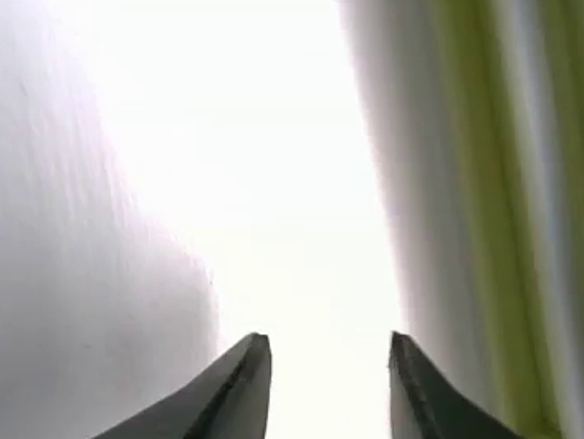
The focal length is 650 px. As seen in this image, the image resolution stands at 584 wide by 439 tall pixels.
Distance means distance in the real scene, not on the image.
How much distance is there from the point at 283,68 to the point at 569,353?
0.16 m

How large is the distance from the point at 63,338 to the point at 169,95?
0.10m

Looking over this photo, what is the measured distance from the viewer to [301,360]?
10.98 inches

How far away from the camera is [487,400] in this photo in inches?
11.58

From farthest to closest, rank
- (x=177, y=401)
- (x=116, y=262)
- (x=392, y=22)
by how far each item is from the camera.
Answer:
1. (x=392, y=22)
2. (x=116, y=262)
3. (x=177, y=401)

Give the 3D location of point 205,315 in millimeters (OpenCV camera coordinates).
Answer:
(-35, 40, 272)

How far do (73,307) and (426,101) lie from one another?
17.2cm

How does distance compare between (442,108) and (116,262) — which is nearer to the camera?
(116,262)

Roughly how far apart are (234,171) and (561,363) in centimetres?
15.1

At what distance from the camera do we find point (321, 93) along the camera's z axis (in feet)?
0.92

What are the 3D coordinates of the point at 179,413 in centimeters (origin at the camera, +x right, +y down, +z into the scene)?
(-1.7, 2.9, 9.6)

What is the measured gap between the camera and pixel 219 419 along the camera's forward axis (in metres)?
0.10

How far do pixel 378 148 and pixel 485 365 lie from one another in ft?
0.37

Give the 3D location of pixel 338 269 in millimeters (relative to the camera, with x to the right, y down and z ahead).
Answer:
(20, 22, 282)

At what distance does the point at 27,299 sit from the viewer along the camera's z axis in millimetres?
260

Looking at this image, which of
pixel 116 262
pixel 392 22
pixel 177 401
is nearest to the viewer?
pixel 177 401

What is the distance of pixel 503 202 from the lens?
276 millimetres

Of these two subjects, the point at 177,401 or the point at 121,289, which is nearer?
the point at 177,401

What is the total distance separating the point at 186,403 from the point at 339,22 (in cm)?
21.7

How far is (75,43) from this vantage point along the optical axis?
26.4cm

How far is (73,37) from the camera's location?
0.26m

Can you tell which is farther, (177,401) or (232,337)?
(232,337)

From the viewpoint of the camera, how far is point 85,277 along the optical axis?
263 millimetres
